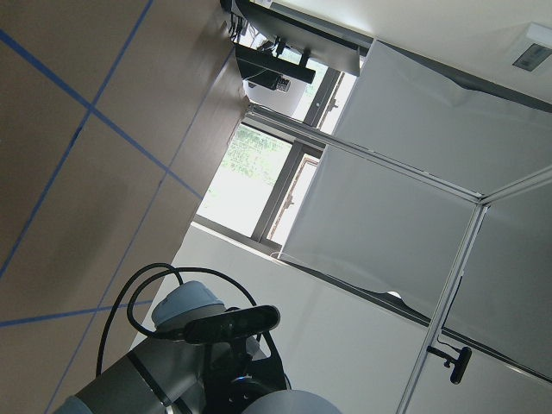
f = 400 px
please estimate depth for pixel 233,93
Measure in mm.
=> 1291 millimeters.
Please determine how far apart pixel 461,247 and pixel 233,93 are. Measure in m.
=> 0.913 meters.
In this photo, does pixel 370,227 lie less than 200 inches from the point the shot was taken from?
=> Yes.
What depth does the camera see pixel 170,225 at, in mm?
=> 1260 millimeters.
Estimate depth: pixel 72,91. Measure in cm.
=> 61.9 centimeters.
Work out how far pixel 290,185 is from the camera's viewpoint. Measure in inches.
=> 113.6 inches.
